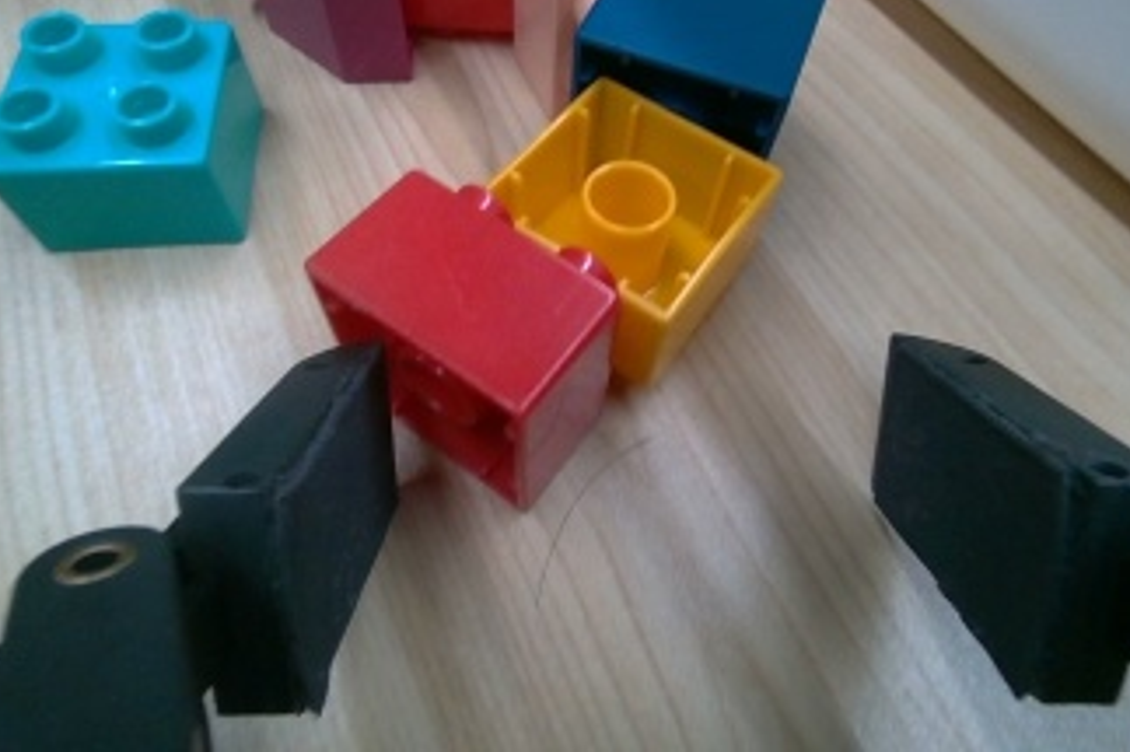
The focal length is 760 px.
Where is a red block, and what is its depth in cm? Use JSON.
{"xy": [488, 316], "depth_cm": 7.7}
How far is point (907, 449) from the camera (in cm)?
8.5
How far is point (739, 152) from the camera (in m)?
0.10
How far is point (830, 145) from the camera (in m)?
0.14
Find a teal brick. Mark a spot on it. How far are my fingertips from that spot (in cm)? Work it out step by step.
Where the fingertips would meet: pixel (632, 376), depth ≈ 11.2 cm
Teal brick: pixel (127, 113), depth ≈ 11.0 cm
Ahead = object depth − fingertip depth = 11.0 − 11.2 = -0.2 cm
Right of the fingertips ≈ -7.3 cm
Down from the fingertips ≈ -3.8 cm
Distance = √(ahead² + right² + down²) = √((-0.2)² + (-7.3)² + (-3.8)²) = 8.2 cm
